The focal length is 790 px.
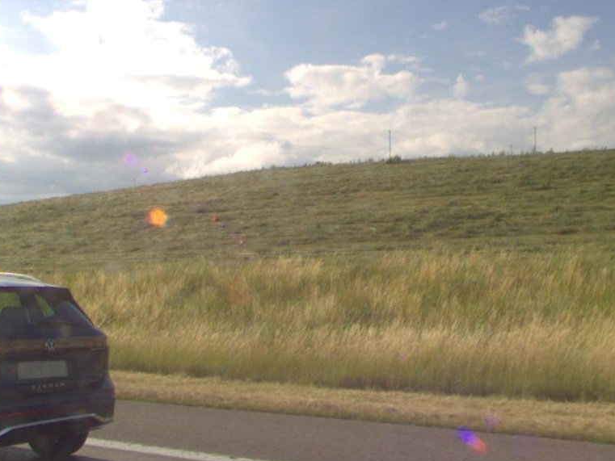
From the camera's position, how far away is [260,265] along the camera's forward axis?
107 ft

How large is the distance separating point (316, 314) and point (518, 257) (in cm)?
1317

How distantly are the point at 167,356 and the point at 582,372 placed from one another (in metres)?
7.92

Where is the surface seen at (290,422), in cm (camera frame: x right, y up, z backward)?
(-21, -222, -939)

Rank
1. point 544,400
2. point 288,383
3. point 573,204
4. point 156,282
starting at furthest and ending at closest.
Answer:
point 573,204, point 156,282, point 288,383, point 544,400

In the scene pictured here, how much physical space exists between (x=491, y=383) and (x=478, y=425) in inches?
130

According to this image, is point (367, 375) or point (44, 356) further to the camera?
point (367, 375)

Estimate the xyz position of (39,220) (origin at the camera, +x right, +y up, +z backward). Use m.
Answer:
(-25.53, 0.86, -75.46)

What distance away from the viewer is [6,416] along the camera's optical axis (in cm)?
548

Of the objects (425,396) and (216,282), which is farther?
(216,282)

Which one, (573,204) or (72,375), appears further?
(573,204)

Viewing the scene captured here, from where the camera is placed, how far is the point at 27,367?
224 inches

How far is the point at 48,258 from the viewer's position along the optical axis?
47.8 m

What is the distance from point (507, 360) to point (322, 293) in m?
11.6

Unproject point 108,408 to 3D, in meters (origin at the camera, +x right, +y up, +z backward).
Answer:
(-1.58, -1.36, -6.20)

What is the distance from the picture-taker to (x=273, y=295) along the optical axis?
81.8ft

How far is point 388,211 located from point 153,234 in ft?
51.8

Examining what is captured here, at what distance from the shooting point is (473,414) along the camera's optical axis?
9468mm

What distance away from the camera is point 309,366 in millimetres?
13964

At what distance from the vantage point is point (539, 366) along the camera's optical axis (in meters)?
12.0

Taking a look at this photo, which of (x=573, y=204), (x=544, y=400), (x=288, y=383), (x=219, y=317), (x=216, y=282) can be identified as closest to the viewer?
(x=544, y=400)

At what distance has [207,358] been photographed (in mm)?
15563

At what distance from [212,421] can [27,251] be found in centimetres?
4637
